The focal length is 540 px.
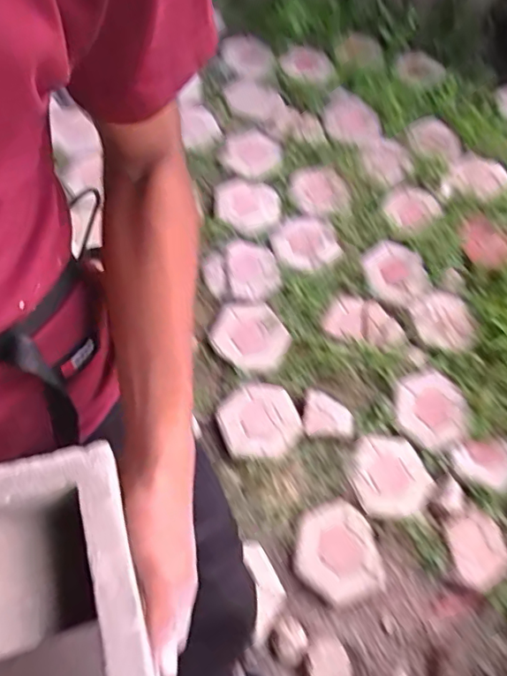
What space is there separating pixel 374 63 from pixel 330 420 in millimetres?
1382

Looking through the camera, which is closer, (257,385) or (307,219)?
(257,385)

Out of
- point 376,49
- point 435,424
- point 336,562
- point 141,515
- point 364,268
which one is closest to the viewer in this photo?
point 141,515

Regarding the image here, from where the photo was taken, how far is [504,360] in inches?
56.96

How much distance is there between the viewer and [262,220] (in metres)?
1.67

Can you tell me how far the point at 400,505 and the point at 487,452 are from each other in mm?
284

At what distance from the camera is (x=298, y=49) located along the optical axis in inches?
74.25

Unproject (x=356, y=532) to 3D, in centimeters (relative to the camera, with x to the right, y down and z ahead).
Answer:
(23.8, 45.0, 124.0)

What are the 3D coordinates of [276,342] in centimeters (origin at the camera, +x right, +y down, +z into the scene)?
(6.2, 1.3, 147.7)

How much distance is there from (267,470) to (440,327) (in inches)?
25.27

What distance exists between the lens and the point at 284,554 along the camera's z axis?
123.4 centimetres

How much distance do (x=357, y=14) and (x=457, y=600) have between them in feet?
6.24

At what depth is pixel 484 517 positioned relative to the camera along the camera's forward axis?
1.32 m

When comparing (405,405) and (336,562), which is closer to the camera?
(336,562)

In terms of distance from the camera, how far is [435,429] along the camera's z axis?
4.599ft

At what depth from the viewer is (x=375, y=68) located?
6.511ft

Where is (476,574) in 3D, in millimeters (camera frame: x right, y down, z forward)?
(522, 555, 1255)

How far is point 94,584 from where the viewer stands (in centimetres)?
30.4

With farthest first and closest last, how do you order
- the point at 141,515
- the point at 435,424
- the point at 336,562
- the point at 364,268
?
the point at 364,268 > the point at 435,424 > the point at 336,562 > the point at 141,515

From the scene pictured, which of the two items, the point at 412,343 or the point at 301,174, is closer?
the point at 412,343

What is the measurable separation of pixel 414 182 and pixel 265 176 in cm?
48.2

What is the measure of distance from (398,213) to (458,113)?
0.47m

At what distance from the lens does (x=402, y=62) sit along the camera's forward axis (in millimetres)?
1918
